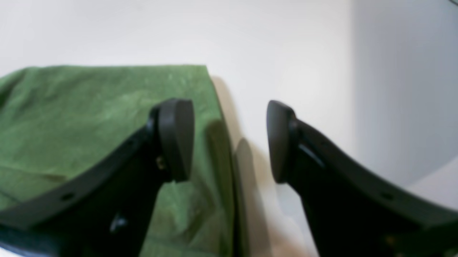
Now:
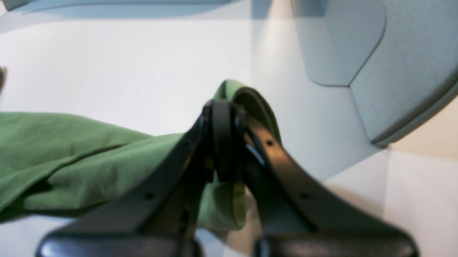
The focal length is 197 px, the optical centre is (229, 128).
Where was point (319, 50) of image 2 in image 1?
out of view
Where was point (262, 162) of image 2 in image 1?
on the gripper
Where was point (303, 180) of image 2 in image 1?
on the gripper
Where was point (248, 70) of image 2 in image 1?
out of view
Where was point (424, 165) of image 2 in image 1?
out of view
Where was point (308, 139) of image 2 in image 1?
[441, 72]
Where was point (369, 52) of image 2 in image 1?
out of view
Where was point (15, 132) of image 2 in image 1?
out of view
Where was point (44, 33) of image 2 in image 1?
out of view
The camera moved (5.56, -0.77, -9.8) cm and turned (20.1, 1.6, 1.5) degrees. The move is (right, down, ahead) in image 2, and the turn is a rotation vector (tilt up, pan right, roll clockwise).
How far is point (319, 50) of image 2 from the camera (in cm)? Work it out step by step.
Same point in image 1: out of view, so can't triangulate
Estimated depth ≈ 35.0 cm
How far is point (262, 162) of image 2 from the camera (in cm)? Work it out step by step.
Same point in image 1: it moves with the camera, so can't triangulate
Estimated depth ≈ 7.6 cm
